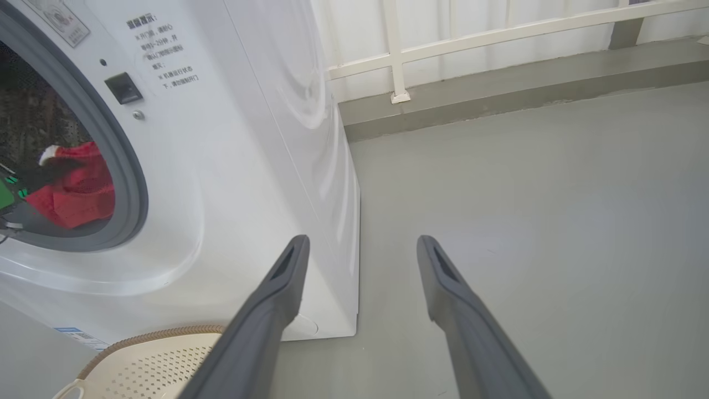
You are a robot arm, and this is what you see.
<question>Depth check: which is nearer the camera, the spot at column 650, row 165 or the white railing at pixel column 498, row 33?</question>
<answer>Depth-wise, of the spot at column 650, row 165 and the white railing at pixel column 498, row 33, the nearer is the spot at column 650, row 165.</answer>
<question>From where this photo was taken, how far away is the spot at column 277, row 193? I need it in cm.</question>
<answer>The camera is separated from the spot at column 277, row 193 by 24.9 centimetres.</answer>
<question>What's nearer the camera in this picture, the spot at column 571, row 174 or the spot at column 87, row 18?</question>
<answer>In the depth comparison of the spot at column 571, row 174 and the spot at column 87, row 18, the closer one is the spot at column 87, row 18.</answer>
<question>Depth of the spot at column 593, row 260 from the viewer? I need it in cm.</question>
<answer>From where the picture was taken, the spot at column 593, row 260 is about 44.4 centimetres away.</answer>
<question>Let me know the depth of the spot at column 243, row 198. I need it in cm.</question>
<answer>The distance from the camera to the spot at column 243, row 198 is 25.1 centimetres.</answer>
